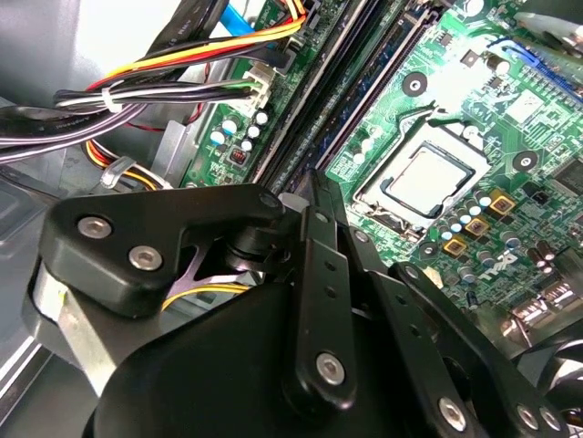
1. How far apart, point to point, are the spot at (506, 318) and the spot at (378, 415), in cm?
approx. 23 cm
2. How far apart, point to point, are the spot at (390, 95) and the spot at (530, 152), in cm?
approx. 8 cm
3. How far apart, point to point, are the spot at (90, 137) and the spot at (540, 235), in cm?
approx. 25 cm
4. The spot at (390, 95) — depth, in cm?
approx. 18 cm
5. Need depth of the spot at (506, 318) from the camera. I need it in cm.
approx. 25 cm
